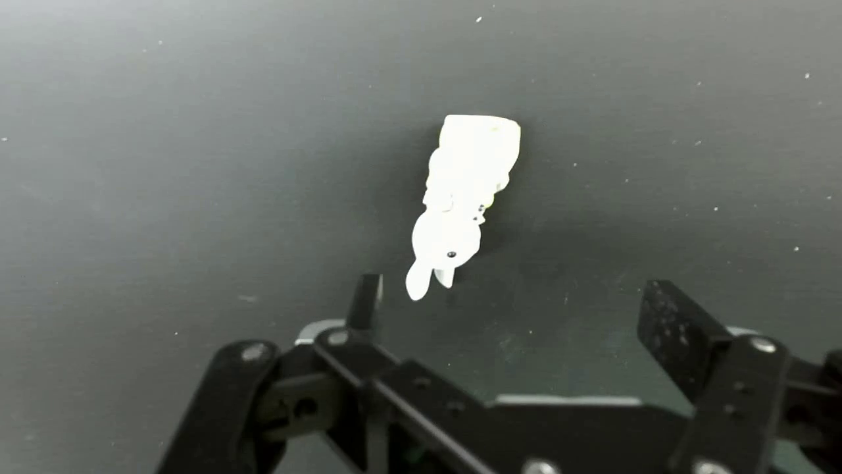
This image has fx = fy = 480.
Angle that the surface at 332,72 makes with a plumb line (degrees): 90
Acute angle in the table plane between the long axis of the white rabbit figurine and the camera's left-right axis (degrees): 72
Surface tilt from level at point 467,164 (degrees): 27
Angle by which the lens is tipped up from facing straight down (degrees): 26
